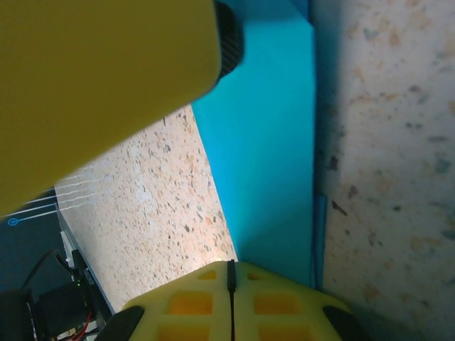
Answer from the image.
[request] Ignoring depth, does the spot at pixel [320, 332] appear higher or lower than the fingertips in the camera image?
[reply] Lower.
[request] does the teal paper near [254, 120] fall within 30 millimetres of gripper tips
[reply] No.
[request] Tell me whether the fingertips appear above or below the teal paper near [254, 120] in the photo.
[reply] Below.
